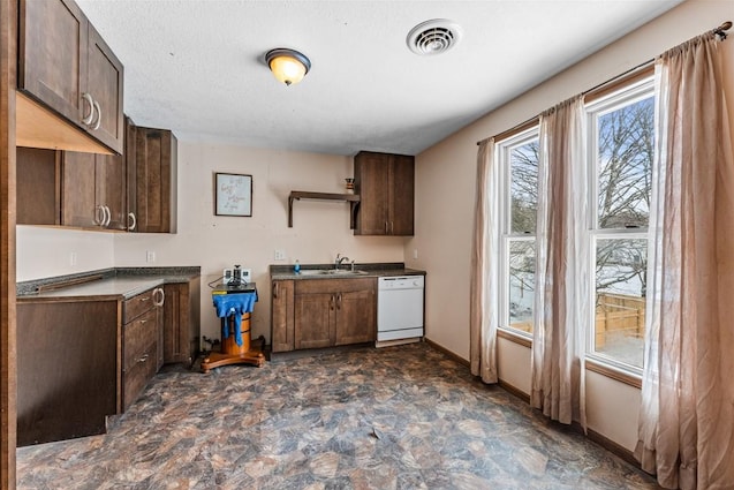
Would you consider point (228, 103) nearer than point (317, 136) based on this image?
Yes

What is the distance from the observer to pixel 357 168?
409cm

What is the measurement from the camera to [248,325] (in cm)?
341

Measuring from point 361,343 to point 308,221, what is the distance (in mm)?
1648

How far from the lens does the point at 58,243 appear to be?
2.44m

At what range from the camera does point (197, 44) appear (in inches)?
74.2

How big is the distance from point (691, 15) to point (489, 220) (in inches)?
63.8

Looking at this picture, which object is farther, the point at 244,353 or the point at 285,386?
the point at 244,353

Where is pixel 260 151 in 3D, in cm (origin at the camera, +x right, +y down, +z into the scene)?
(-130, -115, 389)

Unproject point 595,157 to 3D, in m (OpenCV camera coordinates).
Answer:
(1.49, -0.57, 2.07)

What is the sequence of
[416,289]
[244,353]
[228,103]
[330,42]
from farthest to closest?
[416,289], [244,353], [228,103], [330,42]

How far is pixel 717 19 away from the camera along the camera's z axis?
1.45 metres

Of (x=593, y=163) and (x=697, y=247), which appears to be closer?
(x=697, y=247)

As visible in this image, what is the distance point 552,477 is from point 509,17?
2.45 meters

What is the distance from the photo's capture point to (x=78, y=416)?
2.02m

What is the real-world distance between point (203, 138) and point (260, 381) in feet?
8.76

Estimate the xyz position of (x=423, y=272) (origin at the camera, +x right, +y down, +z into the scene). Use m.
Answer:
(0.71, 0.35, 3.98)

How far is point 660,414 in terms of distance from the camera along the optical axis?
1.57 meters

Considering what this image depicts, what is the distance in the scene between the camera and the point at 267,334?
3872mm

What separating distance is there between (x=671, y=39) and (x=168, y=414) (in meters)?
3.82

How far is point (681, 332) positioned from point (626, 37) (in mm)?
1620

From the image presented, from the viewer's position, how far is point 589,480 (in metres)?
1.68

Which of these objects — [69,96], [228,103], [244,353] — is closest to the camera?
[69,96]
